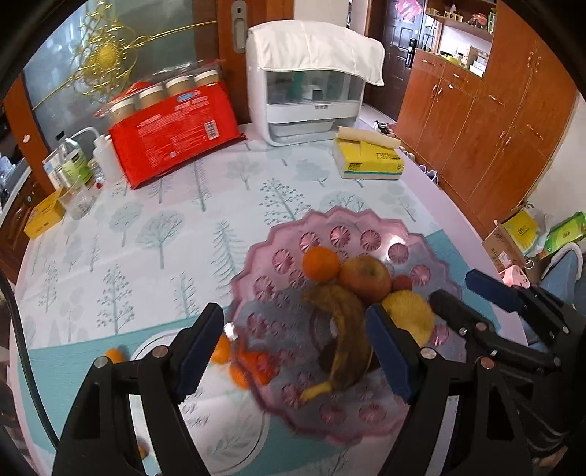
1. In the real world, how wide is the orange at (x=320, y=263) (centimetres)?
I'd put it at 4.5 cm.
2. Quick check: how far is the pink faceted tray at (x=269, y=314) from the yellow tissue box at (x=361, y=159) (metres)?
Roughly 0.330 m.
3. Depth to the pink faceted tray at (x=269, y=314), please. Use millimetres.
It's about 245 mm away.
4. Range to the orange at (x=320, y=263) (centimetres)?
The depth is 25.4 cm.
